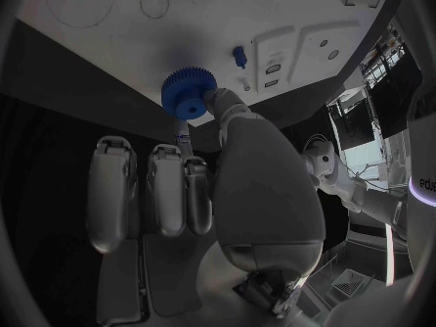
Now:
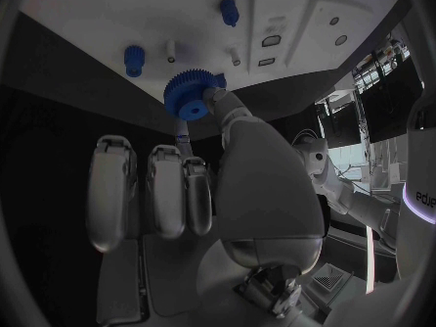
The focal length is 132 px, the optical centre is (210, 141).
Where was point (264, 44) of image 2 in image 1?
[267, 72]
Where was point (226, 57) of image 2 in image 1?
[238, 84]
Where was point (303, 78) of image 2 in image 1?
[306, 89]
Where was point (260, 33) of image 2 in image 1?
[264, 66]
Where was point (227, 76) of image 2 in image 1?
[240, 98]
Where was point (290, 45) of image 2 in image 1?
[290, 67]
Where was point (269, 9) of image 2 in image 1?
[268, 49]
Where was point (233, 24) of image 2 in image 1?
[243, 66]
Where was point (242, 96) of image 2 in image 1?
[254, 111]
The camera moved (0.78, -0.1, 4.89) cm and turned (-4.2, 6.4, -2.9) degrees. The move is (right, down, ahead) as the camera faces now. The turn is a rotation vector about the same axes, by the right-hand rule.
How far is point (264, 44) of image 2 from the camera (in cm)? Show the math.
In image 1: (267, 72)
Lens distortion: too large to triangulate
Depth by eye ≈ 13.2 cm
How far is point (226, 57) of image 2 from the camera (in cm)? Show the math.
In image 1: (238, 84)
Lens distortion: too large to triangulate
Depth by eye ≈ 15.7 cm
